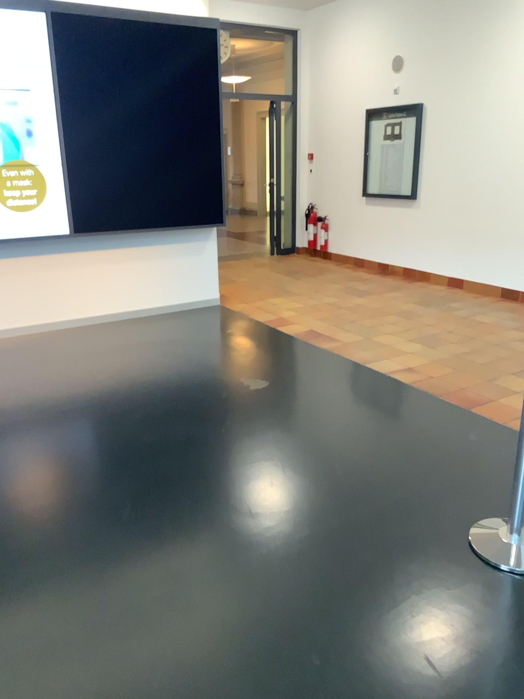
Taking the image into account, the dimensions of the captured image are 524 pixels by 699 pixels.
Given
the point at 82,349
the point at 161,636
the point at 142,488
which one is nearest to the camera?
the point at 161,636

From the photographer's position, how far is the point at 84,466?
9.88ft

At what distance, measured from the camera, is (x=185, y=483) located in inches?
112

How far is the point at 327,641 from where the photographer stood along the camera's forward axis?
1.92m

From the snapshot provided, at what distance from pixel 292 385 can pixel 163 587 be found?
206 centimetres

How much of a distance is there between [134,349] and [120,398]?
37.9 inches

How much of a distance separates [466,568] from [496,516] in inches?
17.5

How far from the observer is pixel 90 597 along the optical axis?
83.3 inches

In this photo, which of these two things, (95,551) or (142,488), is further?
(142,488)

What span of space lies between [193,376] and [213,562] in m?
2.01

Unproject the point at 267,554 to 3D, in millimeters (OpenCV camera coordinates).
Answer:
(26, 849, 2340)

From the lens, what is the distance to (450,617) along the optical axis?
2008mm

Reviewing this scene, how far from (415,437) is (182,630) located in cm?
181

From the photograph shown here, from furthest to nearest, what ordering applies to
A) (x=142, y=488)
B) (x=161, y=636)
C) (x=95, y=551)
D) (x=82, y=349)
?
(x=82, y=349)
(x=142, y=488)
(x=95, y=551)
(x=161, y=636)

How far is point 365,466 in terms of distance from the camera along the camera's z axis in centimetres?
299

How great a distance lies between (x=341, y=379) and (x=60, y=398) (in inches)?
75.6

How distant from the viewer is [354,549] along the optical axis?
7.76 feet

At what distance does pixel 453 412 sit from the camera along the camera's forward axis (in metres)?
3.62

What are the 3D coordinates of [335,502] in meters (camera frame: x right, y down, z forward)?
(0.34, 0.74, 2.68)

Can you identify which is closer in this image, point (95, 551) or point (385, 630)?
point (385, 630)

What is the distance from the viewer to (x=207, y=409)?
3668 mm

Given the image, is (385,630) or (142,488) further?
(142,488)

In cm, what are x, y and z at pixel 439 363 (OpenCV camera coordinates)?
(136, 16, 445)
